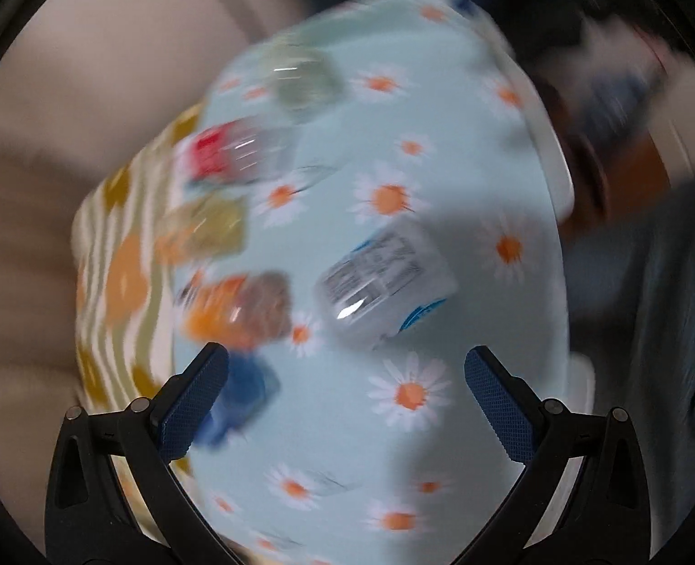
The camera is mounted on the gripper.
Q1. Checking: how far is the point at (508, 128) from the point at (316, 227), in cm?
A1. 18.4 cm.

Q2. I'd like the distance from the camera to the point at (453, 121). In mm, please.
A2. 194 mm.

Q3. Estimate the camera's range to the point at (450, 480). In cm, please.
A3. 16.5 cm.

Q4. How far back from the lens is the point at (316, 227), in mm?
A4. 225 mm.

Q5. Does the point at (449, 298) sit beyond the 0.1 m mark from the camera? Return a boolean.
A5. True

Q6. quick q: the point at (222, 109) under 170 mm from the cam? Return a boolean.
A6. False

